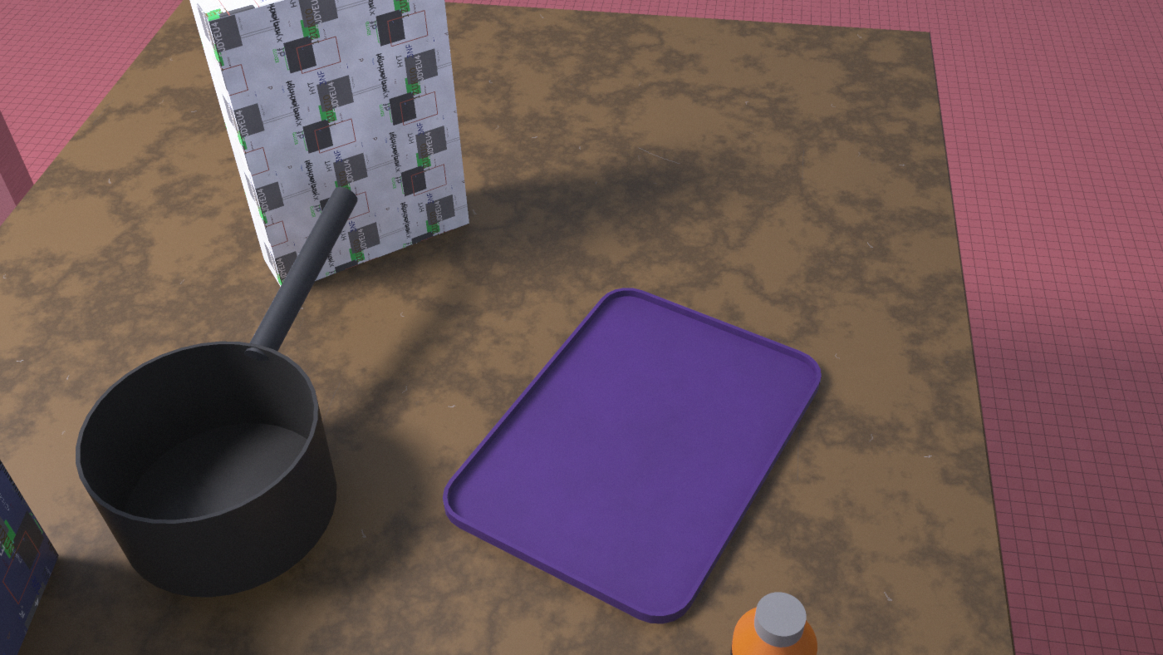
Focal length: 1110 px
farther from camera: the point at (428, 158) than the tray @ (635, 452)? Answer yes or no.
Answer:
Yes
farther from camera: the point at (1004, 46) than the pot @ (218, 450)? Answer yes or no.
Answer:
Yes
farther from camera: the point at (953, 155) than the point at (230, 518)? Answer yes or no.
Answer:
Yes
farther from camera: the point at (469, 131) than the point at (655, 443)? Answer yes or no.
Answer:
Yes
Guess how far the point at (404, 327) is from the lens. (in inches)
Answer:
~39.5 inches
